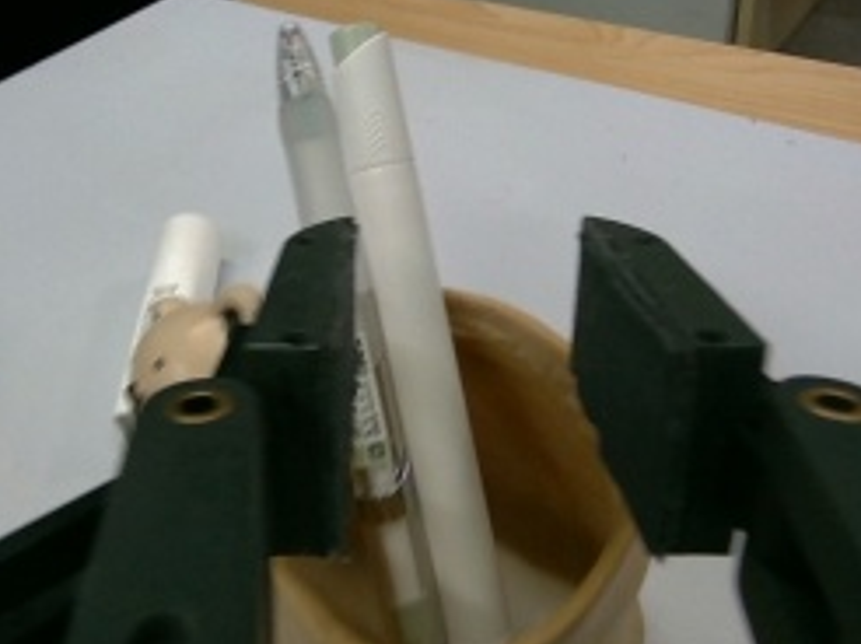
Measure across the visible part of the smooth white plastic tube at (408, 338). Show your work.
Actual span: about 1.2 cm
Edges: (385, 344), (450, 330)
Apparent span = sqrt((450 - 385)^2 + (344 - 330)^2) = 66 px
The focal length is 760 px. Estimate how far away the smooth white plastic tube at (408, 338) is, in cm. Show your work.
Depth = focal length * actual span / apparent span = 760 * 1.2 / 66 = 13.8 cm
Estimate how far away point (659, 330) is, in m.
0.075
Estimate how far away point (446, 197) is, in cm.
30.8
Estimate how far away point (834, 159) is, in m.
0.287
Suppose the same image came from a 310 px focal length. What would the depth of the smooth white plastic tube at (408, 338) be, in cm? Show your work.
Depth = focal length * actual span / apparent span = 310 * 1.2 / 66 = 5.6 cm
